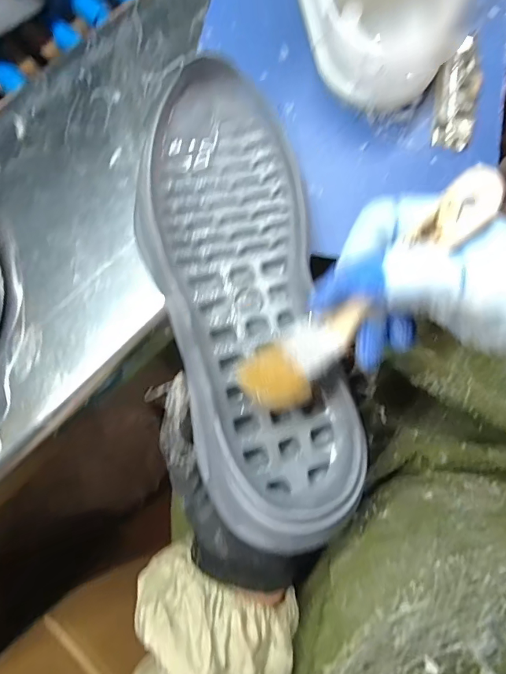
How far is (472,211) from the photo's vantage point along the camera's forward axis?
0.546ft

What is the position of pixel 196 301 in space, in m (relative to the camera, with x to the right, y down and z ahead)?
(-0.035, -0.026, 0.285)

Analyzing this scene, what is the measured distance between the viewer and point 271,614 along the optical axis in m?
0.28

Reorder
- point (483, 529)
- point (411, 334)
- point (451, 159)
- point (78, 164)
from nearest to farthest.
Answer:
point (411, 334), point (483, 529), point (451, 159), point (78, 164)

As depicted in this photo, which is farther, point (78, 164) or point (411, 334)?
point (78, 164)

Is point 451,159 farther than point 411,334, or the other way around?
point 451,159

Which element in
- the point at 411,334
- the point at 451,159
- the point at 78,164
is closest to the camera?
the point at 411,334

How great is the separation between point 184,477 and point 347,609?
0.13 metres

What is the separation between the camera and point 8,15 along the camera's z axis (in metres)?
0.38

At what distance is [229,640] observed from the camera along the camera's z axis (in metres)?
0.27

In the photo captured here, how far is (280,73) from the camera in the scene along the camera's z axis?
331 mm

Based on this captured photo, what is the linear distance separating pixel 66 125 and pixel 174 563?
0.34 metres

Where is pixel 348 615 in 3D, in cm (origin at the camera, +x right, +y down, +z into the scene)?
(6.2, 16.9, 28.2)

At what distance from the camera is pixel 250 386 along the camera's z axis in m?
0.24

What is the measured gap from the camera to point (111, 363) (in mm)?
336

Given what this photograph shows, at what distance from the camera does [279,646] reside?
280 millimetres

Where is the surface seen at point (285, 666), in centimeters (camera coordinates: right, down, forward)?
(2.3, 19.3, 28.0)

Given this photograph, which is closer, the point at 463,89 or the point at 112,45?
the point at 463,89

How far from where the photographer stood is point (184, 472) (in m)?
0.28

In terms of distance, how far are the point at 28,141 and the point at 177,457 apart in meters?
0.28

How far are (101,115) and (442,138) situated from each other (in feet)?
0.92

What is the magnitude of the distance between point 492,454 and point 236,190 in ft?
0.94

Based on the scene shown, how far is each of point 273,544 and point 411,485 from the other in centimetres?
13.5
